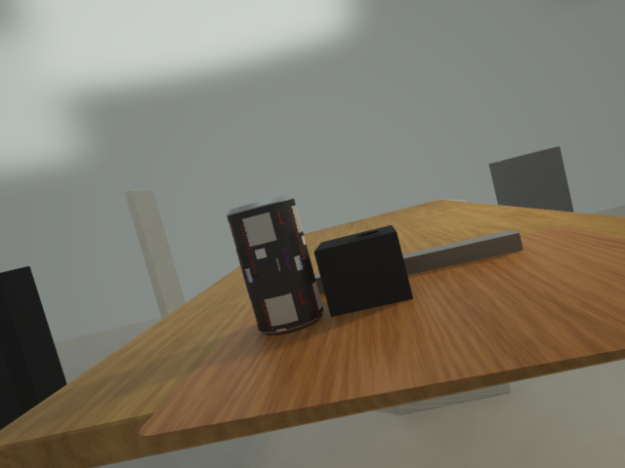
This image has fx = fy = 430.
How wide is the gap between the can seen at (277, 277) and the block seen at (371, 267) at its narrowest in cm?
0.7
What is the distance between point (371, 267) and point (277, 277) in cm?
8.7
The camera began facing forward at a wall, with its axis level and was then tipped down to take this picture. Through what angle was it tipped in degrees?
4
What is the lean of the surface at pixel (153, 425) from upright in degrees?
89
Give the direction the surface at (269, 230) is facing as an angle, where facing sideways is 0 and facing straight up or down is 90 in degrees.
0
